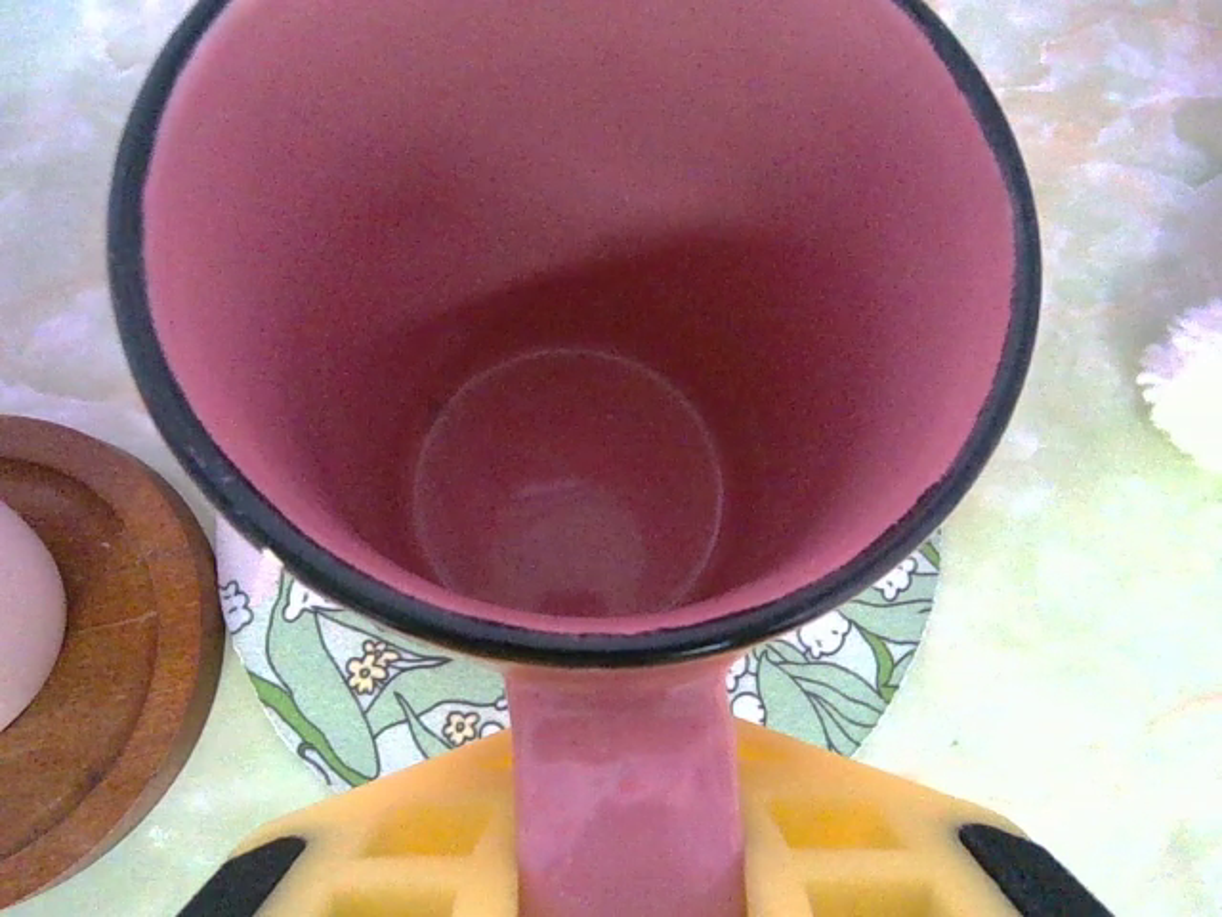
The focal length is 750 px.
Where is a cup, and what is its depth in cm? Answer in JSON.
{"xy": [545, 319], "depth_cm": 13.6}
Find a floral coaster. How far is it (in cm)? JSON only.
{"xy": [367, 702], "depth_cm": 16.9}
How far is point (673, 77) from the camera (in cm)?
9.2
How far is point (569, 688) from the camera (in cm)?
6.1
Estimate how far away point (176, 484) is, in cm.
18.0
